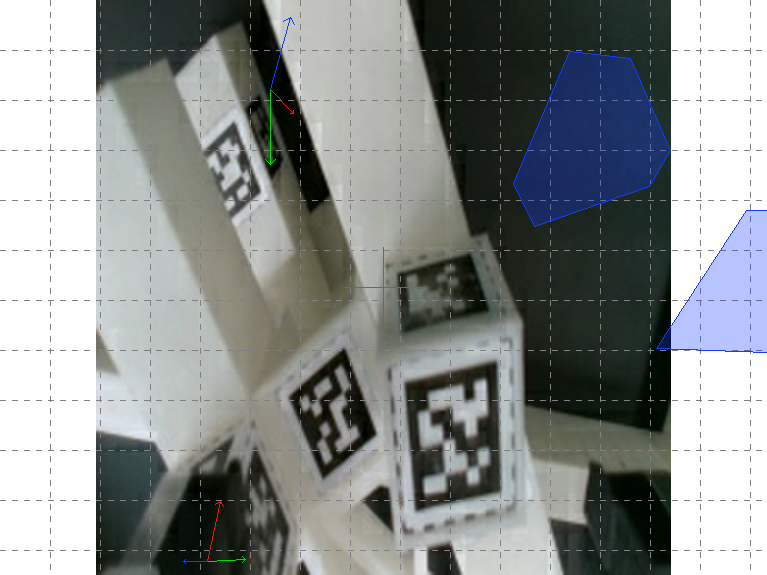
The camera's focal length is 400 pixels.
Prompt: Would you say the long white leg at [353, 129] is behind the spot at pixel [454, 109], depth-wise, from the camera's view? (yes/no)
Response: no

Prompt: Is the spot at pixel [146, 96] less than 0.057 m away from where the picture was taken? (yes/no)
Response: no

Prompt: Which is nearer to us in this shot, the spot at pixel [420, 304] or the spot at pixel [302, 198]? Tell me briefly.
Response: The spot at pixel [420, 304], I think.

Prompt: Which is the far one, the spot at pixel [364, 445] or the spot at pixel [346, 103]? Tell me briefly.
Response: The spot at pixel [364, 445], I'd say.

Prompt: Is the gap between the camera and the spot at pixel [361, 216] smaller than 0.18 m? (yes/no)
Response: yes

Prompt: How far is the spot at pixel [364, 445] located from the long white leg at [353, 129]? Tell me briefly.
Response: approx 0.056 m

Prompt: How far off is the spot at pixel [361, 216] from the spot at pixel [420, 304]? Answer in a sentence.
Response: It comes to 0.024 m.

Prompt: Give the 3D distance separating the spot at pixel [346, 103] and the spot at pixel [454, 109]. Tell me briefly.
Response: Roughly 0.111 m.

